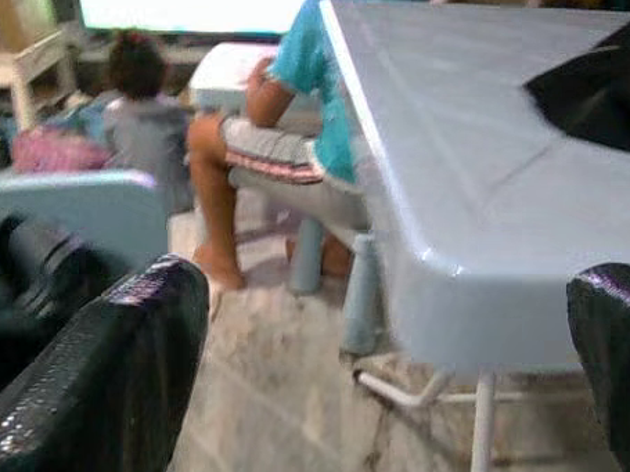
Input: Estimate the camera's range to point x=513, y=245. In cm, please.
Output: roughly 18.5cm
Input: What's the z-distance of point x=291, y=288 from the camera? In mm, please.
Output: roughly 1263mm
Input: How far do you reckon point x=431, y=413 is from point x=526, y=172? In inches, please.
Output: roughly 32.6in
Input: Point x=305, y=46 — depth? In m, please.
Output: roughly 0.977m
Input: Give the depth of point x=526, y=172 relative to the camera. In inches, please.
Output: roughly 9.6in
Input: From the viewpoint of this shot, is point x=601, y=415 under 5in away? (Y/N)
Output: Y
